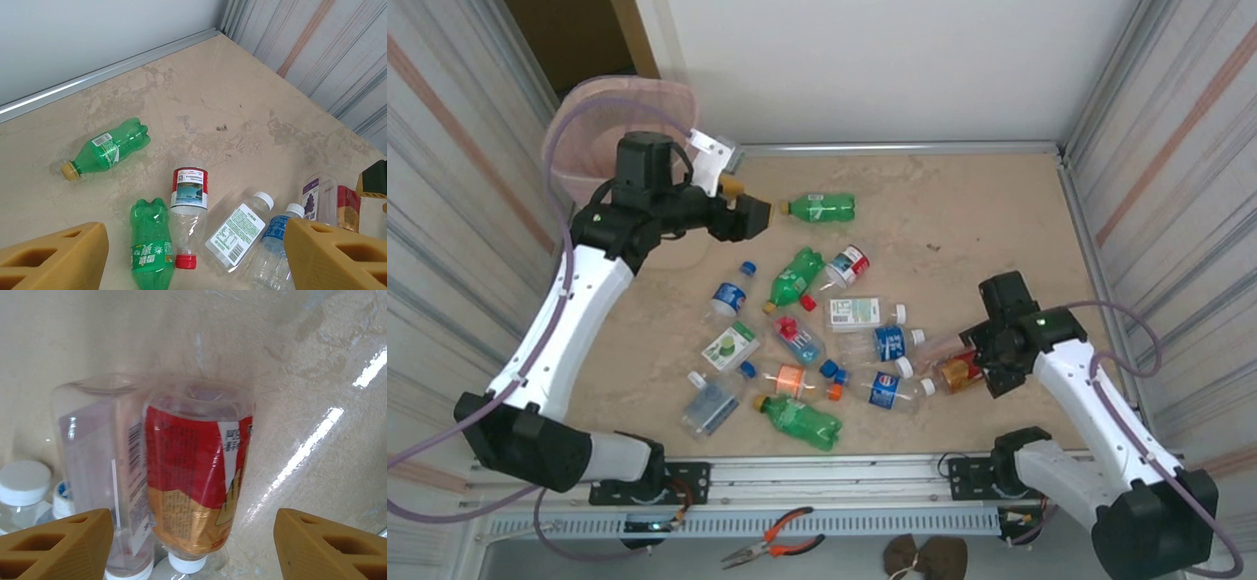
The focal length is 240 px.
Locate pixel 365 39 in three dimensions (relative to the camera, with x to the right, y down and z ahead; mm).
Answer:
(438, -269, 602)

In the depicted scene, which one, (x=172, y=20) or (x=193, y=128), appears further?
(x=172, y=20)

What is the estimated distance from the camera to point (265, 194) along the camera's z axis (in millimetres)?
438

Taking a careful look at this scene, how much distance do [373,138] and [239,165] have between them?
0.48 meters

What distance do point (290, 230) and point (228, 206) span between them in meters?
0.38

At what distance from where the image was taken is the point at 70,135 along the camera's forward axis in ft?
1.52

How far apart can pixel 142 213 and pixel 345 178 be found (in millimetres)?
482

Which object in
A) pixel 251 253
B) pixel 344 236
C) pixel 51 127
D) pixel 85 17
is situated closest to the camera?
pixel 344 236

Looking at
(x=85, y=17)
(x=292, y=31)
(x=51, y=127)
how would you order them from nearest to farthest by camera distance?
(x=51, y=127)
(x=85, y=17)
(x=292, y=31)

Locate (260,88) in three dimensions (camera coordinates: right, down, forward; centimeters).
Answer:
(19.2, -16.3, 68.2)

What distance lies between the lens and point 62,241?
7.4 centimetres

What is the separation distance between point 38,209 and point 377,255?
17.20 inches

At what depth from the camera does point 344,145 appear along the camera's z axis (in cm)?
62.6

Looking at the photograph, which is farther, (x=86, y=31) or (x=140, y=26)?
(x=140, y=26)

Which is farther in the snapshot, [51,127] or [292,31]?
[292,31]

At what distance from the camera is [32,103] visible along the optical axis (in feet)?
1.59

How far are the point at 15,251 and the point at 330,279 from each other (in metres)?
0.09

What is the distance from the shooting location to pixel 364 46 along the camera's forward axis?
610 millimetres

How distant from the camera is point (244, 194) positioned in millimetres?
477

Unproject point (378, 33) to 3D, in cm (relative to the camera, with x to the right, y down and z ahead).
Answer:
(45.4, -27.4, 57.9)

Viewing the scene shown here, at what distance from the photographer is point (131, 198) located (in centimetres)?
42.1

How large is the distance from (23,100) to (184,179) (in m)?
0.38

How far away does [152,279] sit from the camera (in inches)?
12.38
